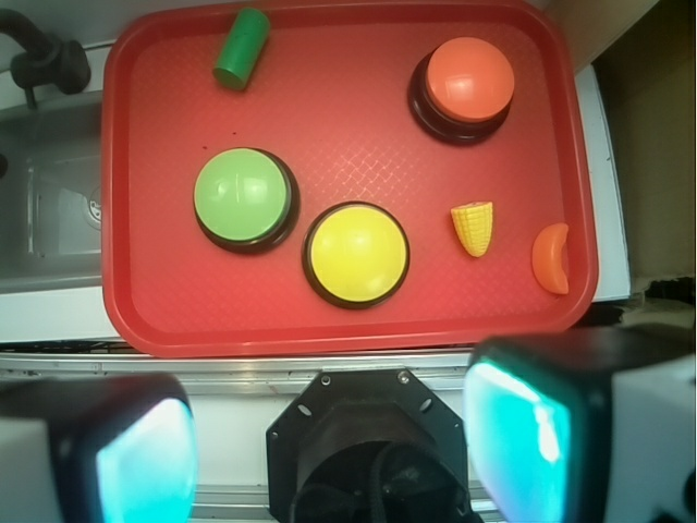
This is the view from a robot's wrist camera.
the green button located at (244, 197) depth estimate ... 28.3 centimetres.
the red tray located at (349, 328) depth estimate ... 30.4 centimetres.
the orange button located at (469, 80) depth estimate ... 28.3 centimetres.
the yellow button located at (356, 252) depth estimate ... 27.8 centimetres.
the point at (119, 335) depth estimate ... 30.5 centimetres.
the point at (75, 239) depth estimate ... 31.5 centimetres.
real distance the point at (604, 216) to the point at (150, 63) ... 45.2 centimetres.
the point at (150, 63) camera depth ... 32.0 centimetres.
